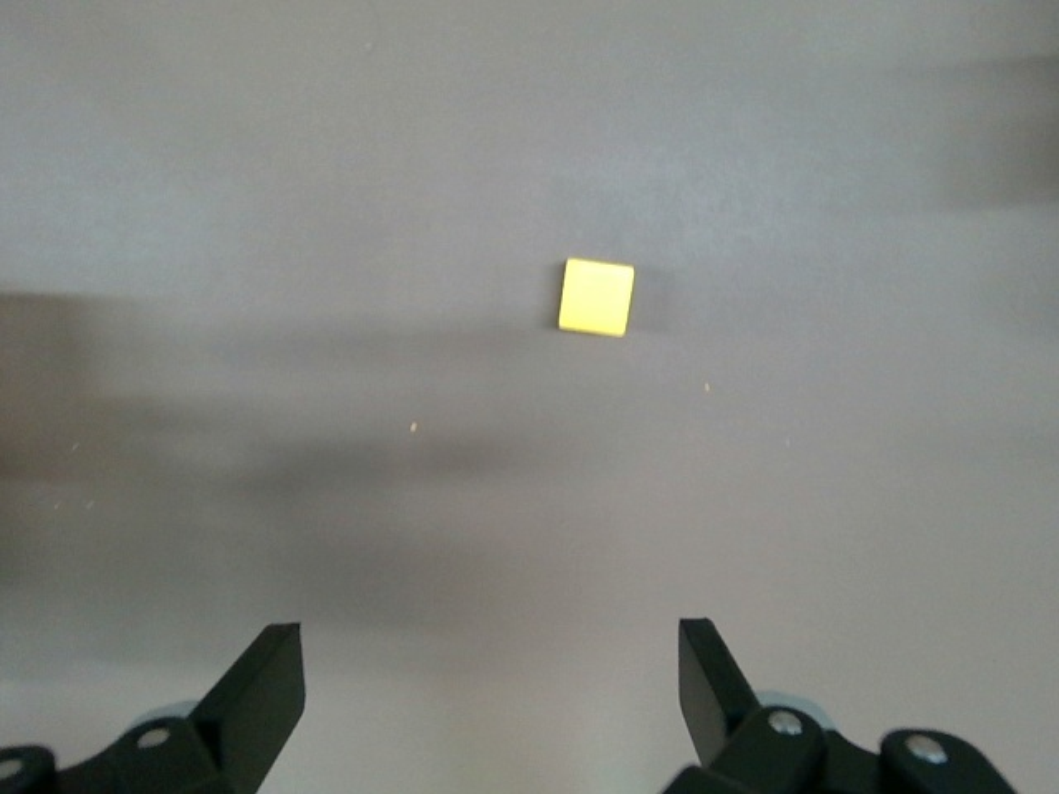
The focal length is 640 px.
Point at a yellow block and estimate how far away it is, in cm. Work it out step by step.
Location: (596, 296)
Opposite edges: (591, 332), (600, 262)
Span in the image = √((600 − 591)² + (332 − 262)²) = 71 px
True span ≈ 5.2 cm
Depth = focal length × true span ÷ span in the image = 640 × 5.2 ÷ 71 = 46.9 cm
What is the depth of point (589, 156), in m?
0.492
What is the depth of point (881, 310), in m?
0.500
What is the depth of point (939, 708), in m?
0.569
